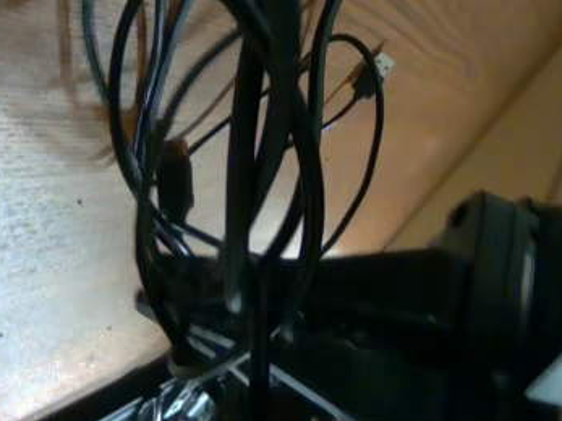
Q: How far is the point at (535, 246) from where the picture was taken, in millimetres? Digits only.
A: 136
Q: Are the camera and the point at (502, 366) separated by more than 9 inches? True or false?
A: false
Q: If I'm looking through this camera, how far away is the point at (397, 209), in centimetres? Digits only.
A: 79.7
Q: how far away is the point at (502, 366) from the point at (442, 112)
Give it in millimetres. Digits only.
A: 479
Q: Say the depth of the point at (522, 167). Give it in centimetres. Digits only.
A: 91.9
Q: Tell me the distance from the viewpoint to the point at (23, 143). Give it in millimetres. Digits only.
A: 172
